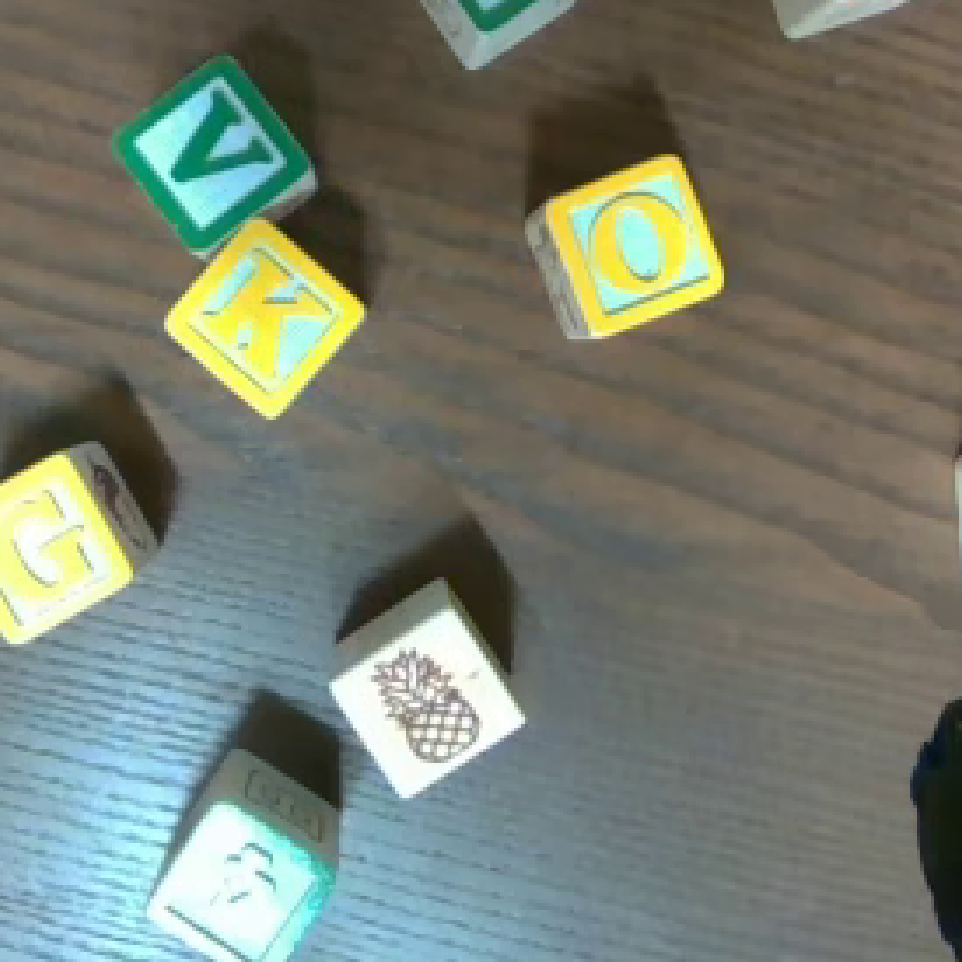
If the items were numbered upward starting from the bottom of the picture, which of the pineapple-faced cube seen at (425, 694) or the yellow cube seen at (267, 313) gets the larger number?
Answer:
the yellow cube
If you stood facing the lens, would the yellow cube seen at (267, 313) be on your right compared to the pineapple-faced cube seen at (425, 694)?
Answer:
yes
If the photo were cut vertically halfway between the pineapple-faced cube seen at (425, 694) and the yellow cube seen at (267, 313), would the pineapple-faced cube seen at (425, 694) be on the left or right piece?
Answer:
right
